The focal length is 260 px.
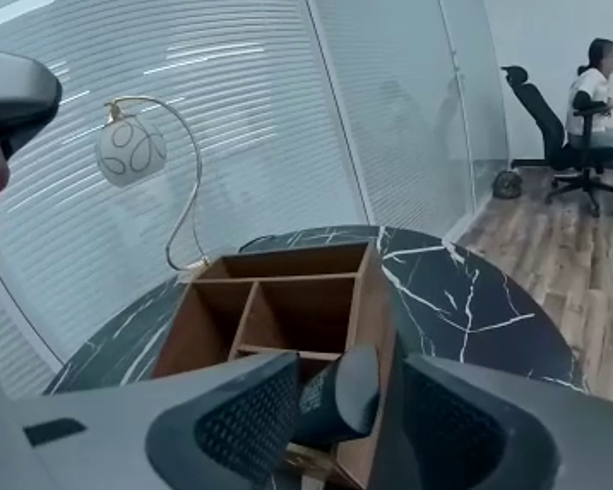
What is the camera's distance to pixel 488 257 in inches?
47.27

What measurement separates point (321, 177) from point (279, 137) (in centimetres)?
18.9

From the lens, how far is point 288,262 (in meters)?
0.264

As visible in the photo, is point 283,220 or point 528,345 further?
point 283,220

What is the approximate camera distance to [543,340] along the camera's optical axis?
0.166 meters

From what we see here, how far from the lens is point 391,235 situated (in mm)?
447

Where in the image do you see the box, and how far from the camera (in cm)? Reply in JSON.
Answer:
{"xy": [283, 293], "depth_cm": 21.6}

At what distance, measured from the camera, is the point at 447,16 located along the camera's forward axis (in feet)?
3.597

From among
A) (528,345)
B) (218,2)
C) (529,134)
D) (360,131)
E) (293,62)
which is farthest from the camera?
(529,134)

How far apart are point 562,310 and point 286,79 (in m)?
1.367

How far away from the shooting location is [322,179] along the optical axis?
848 millimetres

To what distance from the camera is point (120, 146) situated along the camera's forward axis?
378mm

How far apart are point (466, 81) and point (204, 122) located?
1.629 m

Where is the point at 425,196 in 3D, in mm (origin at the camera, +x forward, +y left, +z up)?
(1182, -589, 243)

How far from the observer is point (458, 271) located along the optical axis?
0.969 ft

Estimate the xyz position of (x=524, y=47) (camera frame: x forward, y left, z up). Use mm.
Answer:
(1379, -1823, 1730)

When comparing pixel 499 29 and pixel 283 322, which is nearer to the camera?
pixel 283 322

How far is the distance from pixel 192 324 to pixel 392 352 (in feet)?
0.668
